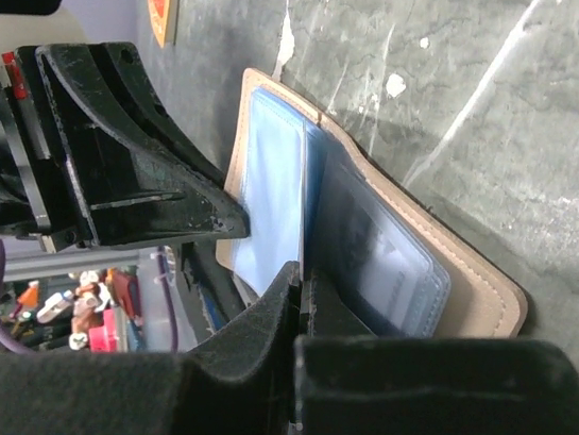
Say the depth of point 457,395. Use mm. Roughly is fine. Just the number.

30

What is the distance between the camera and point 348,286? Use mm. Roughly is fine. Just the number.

146

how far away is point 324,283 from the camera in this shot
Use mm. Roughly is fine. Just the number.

121

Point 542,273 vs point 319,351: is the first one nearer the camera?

nope

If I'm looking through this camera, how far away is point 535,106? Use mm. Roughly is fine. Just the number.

87

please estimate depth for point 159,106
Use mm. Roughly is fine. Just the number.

253

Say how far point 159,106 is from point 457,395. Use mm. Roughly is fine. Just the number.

247

